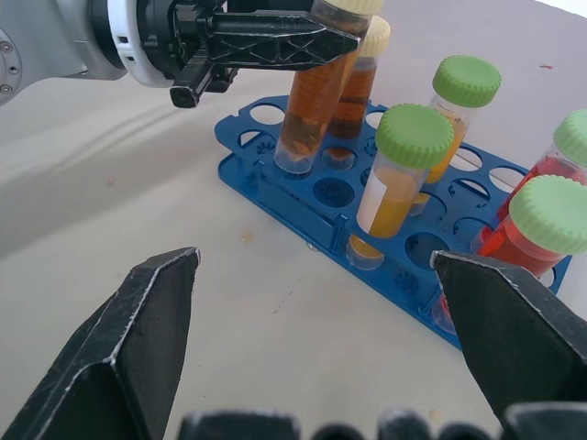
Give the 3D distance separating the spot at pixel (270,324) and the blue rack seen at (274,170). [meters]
0.103
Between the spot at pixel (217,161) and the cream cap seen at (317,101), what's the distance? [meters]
0.133
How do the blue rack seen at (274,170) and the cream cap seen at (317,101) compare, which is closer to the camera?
cream cap
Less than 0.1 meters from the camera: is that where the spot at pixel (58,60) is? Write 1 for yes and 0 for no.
0
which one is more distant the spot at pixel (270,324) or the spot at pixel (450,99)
spot at pixel (270,324)
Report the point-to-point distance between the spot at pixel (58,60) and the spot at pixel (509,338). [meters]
0.231
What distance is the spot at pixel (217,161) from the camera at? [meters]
0.312
